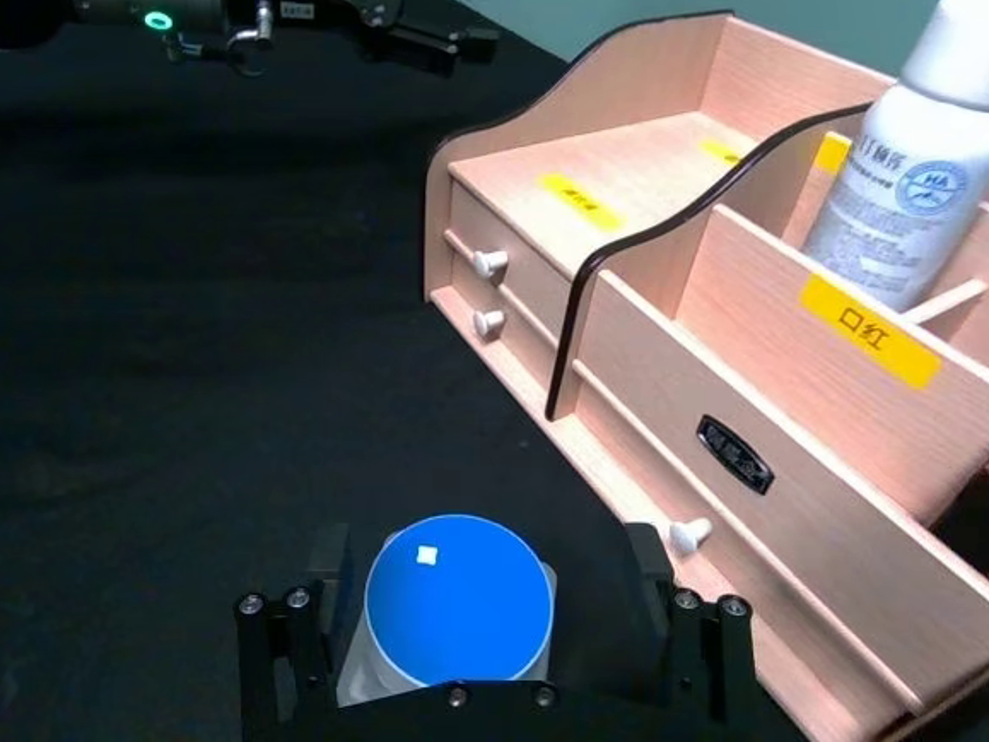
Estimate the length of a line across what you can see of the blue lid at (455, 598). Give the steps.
Physical span ≈ 5.2 cm
Edges: (367, 604), (551, 592)
Span in pixels = √((551 - 367)² + (604 - 592)²) = 184 px
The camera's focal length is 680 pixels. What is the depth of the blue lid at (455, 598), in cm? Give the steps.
Depth = focal length × physical span / span in pixels = 680 × 5.2 / 184 = 19.2 cm
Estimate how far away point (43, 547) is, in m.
0.25
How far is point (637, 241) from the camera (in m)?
0.26
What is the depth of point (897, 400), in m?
0.22
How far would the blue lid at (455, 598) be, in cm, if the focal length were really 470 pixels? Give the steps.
Depth = focal length × physical span / span in pixels = 470 × 5.2 / 184 = 13.3 cm
